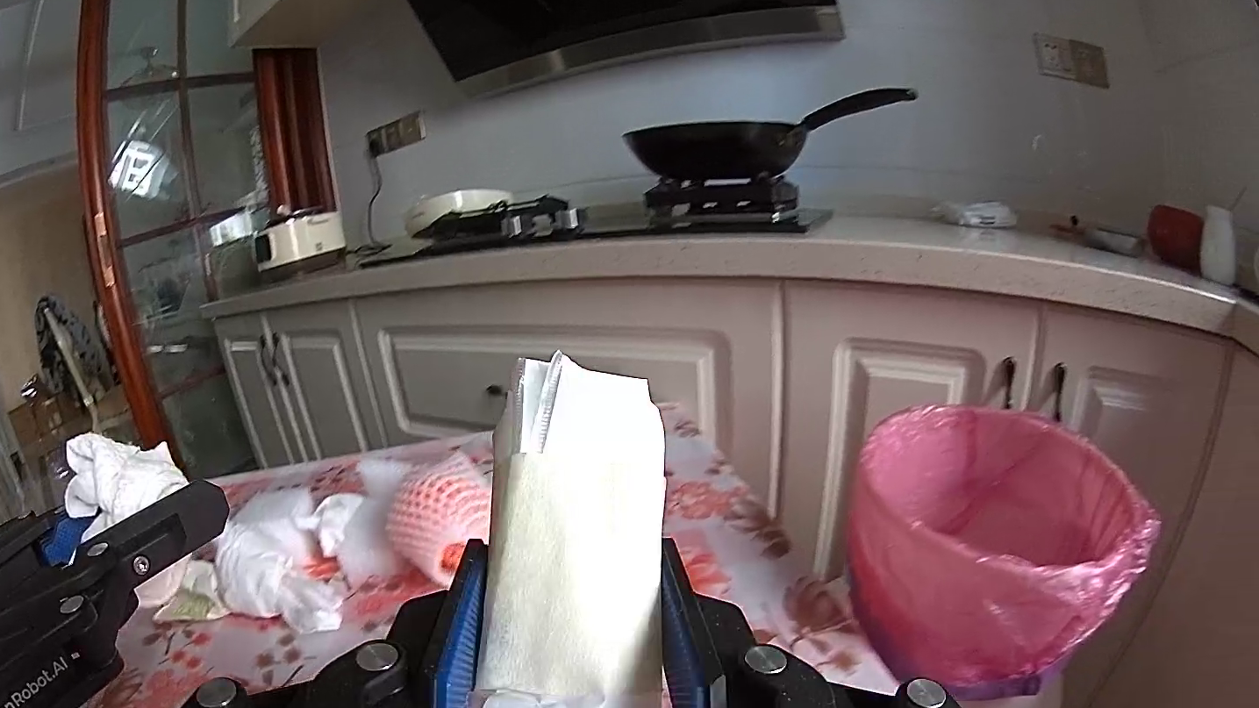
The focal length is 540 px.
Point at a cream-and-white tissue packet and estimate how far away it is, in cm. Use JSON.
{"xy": [566, 697], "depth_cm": 9.7}
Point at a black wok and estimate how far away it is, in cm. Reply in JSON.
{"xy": [688, 151], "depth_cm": 69.8}
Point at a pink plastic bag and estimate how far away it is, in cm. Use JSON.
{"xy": [995, 535], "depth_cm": 37.7}
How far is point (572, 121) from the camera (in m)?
1.13
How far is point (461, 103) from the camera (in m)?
1.25
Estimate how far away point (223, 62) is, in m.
1.25
